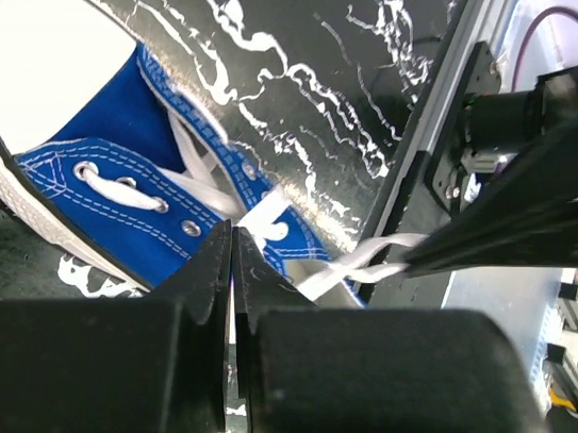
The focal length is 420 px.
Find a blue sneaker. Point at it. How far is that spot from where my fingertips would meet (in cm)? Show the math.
Where the fingertips would meet: pixel (234, 235), depth: about 14.9 cm
Blue sneaker: pixel (102, 153), depth: about 16.4 cm
Ahead = object depth - fingertip depth = 16.4 - 14.9 = 1.5 cm
Right of the fingertips: about -5.2 cm
Down from the fingertips: about -3.0 cm
Straight-line distance = sqrt(ahead^2 + right^2 + down^2) = sqrt(1.5^2 + (-5.2)^2 + (-3.0)^2) = 6.2 cm
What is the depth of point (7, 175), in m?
0.156
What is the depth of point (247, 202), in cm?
18.1
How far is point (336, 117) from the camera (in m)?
0.321
